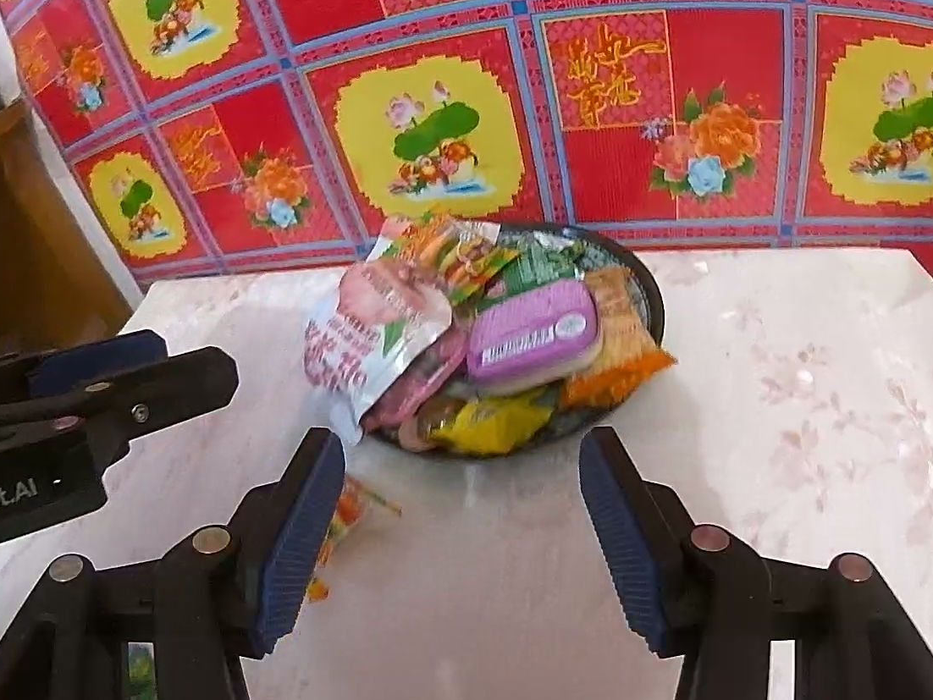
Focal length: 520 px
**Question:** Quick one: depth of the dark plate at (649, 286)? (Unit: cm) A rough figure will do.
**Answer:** 26 centimetres

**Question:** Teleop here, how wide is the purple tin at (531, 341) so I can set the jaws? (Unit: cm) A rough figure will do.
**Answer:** 6 centimetres

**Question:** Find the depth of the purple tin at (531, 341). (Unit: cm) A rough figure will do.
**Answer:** 21 centimetres

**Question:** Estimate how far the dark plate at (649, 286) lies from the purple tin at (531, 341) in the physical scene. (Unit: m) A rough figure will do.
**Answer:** 0.09 metres

